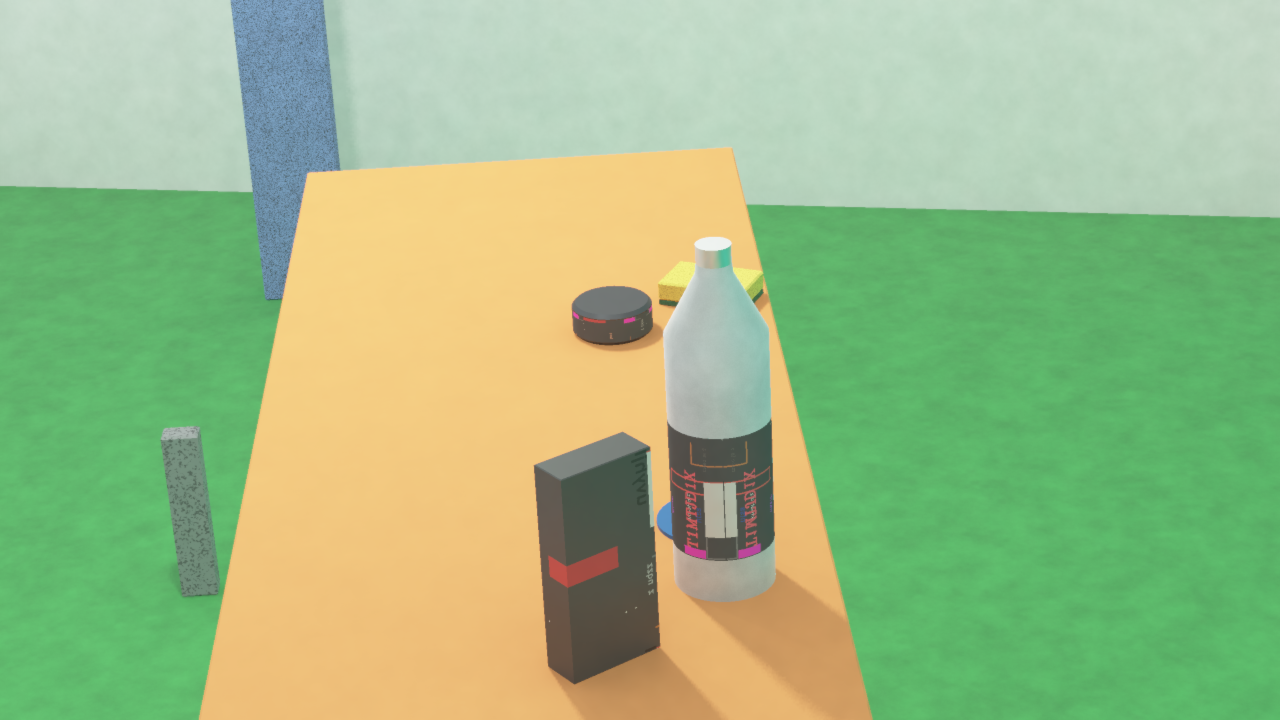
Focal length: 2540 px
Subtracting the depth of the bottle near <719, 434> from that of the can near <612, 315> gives 55cm.
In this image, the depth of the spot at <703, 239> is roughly 208cm.
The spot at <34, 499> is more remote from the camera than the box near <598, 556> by 242cm.
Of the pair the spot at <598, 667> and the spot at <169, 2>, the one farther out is the spot at <169, 2>.
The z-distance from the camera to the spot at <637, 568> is 205cm.
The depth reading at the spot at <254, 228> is 559cm.
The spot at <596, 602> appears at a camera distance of 204cm.
